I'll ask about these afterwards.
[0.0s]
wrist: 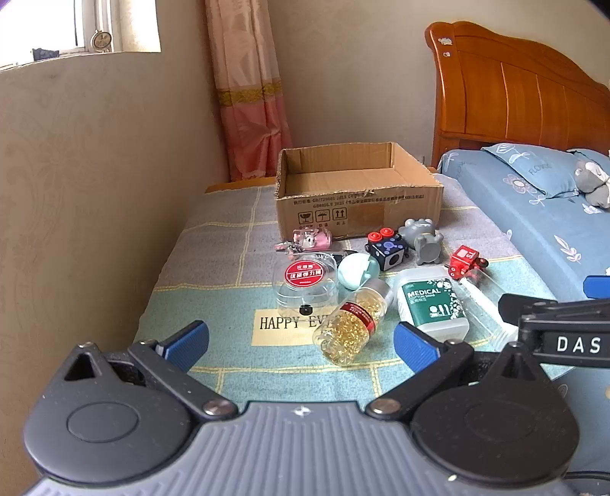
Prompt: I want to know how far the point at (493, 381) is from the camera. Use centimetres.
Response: about 6.0cm

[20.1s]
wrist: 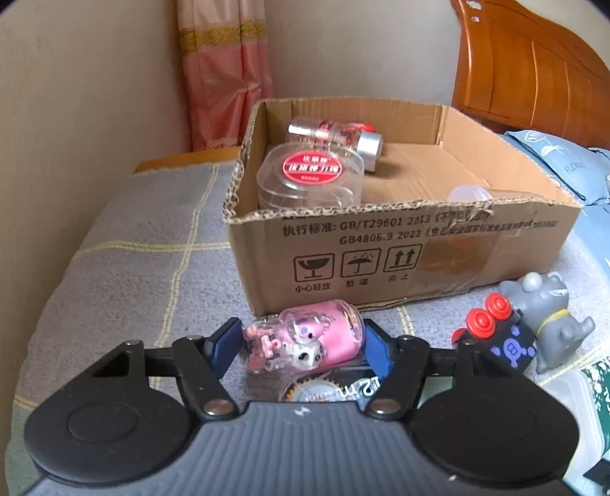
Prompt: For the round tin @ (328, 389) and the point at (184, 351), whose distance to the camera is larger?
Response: the round tin @ (328, 389)

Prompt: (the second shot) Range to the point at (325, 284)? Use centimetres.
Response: about 15.6cm

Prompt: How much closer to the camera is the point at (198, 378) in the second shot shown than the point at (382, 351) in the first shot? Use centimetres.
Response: 20.3cm

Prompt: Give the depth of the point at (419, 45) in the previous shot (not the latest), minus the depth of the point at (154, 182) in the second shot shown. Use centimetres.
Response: 66.2cm

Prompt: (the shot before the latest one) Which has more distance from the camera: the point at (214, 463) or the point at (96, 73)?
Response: the point at (96, 73)

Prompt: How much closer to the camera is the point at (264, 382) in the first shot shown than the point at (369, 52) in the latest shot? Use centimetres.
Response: 56.9cm

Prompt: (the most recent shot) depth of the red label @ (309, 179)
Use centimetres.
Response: about 18.6cm

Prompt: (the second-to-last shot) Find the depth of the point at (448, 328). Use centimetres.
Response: about 24.0cm

